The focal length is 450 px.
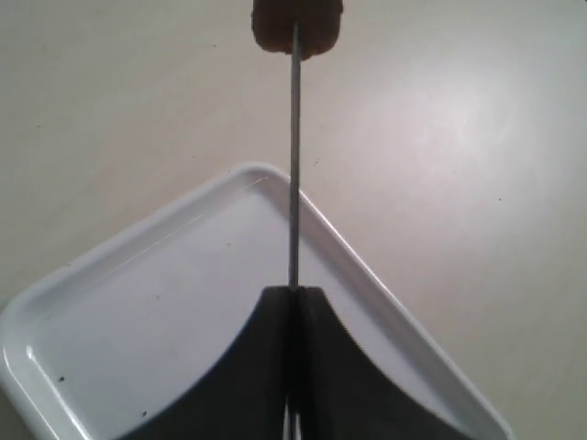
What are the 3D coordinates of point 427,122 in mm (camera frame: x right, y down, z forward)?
(120, -68, 401)

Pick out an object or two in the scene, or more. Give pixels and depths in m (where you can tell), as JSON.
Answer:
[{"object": "skewer", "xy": [293, 156]}, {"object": "date", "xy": [302, 23], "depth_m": 0.111}]

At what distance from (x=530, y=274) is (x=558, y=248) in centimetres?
4.7

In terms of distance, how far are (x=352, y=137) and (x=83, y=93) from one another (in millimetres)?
196

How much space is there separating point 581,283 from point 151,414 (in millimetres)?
342

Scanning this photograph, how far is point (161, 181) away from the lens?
0.286 metres

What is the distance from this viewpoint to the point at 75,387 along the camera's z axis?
0.720ft

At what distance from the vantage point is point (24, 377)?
0.691ft

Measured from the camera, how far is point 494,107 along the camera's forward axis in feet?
1.457

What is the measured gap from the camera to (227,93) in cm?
33.8

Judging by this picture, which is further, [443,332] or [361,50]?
[361,50]

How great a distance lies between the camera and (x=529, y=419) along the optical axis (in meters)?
0.298

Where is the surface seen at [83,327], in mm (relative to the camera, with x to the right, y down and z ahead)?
(-106, 65, 232)

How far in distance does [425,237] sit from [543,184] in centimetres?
15.6

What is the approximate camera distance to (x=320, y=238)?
30.3 cm

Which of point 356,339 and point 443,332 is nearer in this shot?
point 356,339

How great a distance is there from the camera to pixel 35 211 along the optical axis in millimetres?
252

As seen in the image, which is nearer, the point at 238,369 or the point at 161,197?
the point at 238,369
